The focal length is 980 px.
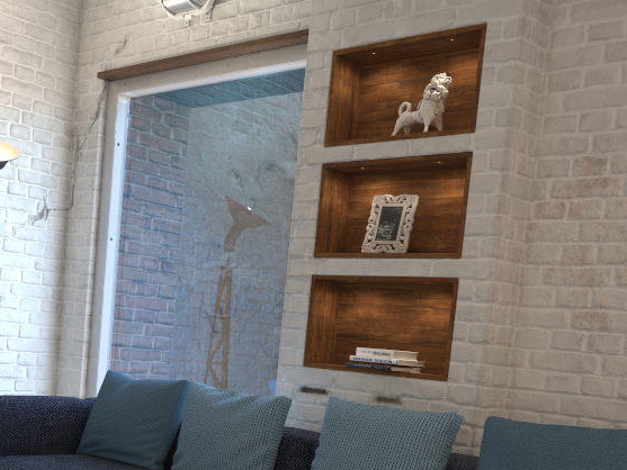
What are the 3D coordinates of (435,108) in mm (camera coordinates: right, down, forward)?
(441, -449, 3845)

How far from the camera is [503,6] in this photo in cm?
366

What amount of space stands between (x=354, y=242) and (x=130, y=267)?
156cm

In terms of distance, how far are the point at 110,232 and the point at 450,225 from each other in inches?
84.3

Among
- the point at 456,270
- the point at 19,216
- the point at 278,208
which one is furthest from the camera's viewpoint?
the point at 19,216

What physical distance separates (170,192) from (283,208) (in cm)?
78

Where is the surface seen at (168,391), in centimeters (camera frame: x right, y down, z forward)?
(-60, 64, 398)

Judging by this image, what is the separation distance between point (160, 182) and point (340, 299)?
1435 mm

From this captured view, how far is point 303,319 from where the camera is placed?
4028mm

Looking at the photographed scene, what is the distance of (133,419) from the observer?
3.97 metres

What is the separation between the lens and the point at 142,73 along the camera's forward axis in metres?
5.21

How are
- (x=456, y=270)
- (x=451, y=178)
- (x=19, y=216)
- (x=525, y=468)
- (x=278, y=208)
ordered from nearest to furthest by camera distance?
(x=525, y=468) → (x=456, y=270) → (x=451, y=178) → (x=278, y=208) → (x=19, y=216)

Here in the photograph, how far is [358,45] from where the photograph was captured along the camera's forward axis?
406 centimetres

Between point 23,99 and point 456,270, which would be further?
point 23,99

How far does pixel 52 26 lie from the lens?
5432 millimetres

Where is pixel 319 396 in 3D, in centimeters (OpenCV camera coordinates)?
(3, 64, 391)

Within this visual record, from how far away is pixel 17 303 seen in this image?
5.19 m

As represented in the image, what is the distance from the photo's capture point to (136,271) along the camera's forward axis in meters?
5.16

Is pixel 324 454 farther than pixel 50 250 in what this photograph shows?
No

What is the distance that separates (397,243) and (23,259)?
2.31m

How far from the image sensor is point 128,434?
13.0ft

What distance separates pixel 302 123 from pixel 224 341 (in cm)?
113

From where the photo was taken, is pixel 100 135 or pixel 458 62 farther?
pixel 100 135
